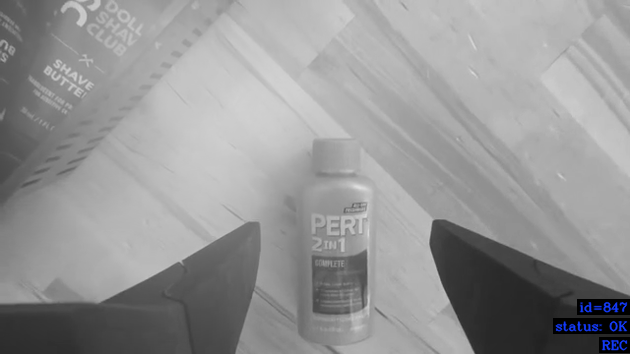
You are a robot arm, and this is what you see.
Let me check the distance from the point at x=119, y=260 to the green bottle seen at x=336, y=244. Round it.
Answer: Between the point at x=119, y=260 and the green bottle seen at x=336, y=244, the distance is 12 cm.
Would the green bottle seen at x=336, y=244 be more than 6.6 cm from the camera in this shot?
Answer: Yes
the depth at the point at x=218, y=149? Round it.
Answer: From the viewpoint of this photo, the point at x=218, y=149 is 16 cm away.
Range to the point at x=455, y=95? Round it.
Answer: The camera's distance to the point at x=455, y=95 comes out to 16 cm.
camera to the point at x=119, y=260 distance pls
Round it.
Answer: The point at x=119, y=260 lies at roughly 17 cm from the camera.
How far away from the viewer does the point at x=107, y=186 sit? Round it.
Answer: The z-distance from the camera to the point at x=107, y=186 is 16 cm.
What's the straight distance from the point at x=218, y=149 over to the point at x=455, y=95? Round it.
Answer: Taking depth into account, the point at x=218, y=149 and the point at x=455, y=95 are 12 cm apart.
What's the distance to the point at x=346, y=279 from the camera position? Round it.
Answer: The distance from the camera to the point at x=346, y=279 is 15 cm.
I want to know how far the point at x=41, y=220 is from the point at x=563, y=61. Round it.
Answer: As the crow flies, the point at x=41, y=220 to the point at x=563, y=61 is 28 cm.
